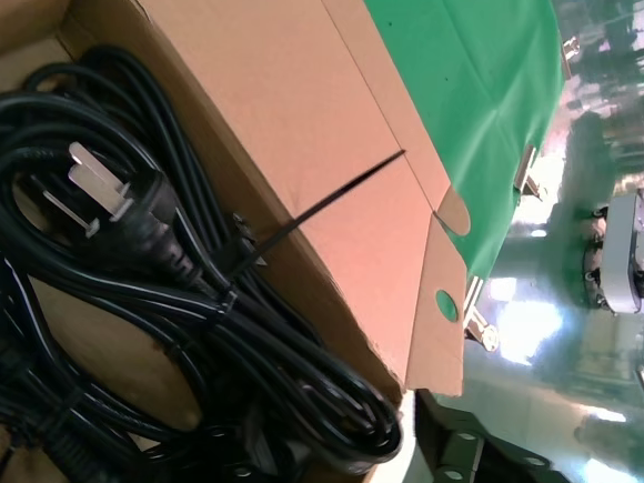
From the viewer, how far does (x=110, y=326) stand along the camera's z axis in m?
0.190

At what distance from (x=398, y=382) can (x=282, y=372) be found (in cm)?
8.6

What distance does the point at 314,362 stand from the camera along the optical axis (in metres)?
0.181

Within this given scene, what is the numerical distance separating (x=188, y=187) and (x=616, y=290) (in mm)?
3582

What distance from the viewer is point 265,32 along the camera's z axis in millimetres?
228

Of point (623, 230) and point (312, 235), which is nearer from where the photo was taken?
point (312, 235)

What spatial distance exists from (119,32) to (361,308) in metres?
0.164

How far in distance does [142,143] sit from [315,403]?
0.127 m

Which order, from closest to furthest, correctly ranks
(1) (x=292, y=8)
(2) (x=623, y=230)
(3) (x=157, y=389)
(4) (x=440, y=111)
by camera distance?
(3) (x=157, y=389)
(1) (x=292, y=8)
(4) (x=440, y=111)
(2) (x=623, y=230)

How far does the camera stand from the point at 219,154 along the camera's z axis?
184 mm

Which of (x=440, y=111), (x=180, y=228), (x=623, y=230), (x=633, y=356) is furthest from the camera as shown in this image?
(x=633, y=356)

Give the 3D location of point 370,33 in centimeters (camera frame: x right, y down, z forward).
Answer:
(3.6, -15.7, 32.6)

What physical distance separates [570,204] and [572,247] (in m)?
0.291

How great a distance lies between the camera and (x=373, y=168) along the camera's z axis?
292 millimetres

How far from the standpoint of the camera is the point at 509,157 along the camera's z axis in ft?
1.614

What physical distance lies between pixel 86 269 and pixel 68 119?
0.053 metres

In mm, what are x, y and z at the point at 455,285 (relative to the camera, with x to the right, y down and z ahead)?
(102, 34, 335)

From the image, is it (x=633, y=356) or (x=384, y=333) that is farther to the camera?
(x=633, y=356)

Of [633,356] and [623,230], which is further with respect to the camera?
[633,356]

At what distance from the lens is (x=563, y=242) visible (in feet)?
9.528

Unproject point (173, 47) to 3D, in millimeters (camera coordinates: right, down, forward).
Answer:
(-57, -74, 164)

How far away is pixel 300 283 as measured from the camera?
0.710 feet

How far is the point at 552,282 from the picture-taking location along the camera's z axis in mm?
2769
